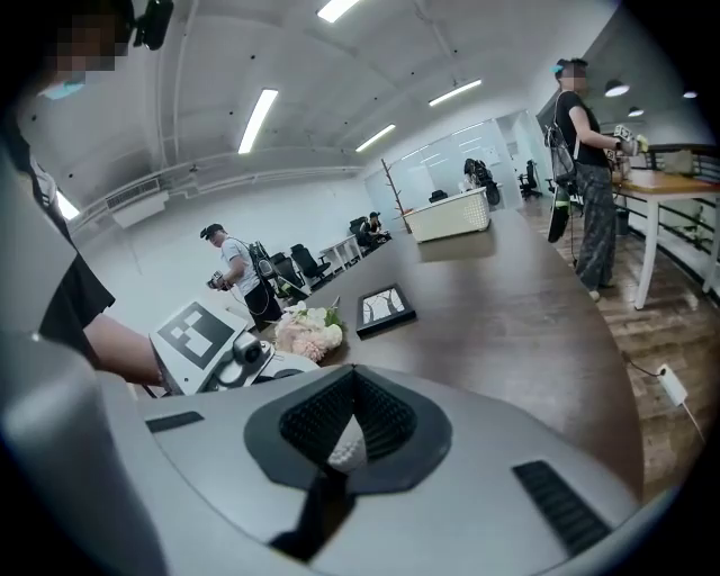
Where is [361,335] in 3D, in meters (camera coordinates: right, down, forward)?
(0.007, 0.097, 0.309)

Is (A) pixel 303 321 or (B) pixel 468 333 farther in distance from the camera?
(A) pixel 303 321

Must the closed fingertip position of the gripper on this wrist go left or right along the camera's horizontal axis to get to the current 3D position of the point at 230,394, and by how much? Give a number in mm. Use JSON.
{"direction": "left", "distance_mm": 46}

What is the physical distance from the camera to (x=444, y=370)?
0.173m

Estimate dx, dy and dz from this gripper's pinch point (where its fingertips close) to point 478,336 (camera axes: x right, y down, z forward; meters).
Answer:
(0.164, 0.016, 0.083)

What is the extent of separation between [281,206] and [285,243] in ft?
3.034

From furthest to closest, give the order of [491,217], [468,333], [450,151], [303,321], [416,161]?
[416,161] > [450,151] > [491,217] > [303,321] > [468,333]

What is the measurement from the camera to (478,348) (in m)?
0.176

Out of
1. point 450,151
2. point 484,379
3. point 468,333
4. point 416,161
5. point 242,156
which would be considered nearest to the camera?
point 484,379

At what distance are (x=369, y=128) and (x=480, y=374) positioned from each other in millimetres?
5844

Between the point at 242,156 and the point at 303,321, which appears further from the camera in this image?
the point at 242,156

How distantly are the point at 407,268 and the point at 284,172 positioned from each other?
13.511ft

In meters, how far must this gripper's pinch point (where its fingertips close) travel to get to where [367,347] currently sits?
0.178

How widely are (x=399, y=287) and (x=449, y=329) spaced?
0.612ft

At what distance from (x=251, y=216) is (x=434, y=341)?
4.109 m

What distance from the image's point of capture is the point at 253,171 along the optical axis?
2.886m

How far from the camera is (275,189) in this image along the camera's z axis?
353.8 cm

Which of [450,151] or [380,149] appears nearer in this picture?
[450,151]

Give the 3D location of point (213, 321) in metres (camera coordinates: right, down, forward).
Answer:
(-0.135, 0.035, 0.129)

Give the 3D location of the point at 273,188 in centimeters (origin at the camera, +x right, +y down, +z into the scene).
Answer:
(-200.6, -227.8, 352.2)

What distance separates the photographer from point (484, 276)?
0.980 feet

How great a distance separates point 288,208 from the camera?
147.83 inches

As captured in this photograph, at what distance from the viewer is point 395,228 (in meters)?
5.145

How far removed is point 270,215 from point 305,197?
3.601 feet

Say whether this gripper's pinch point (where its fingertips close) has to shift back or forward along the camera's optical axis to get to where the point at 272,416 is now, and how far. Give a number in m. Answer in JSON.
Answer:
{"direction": "back", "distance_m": 0.059}

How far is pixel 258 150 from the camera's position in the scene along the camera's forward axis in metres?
2.736

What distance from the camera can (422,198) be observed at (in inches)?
169.76
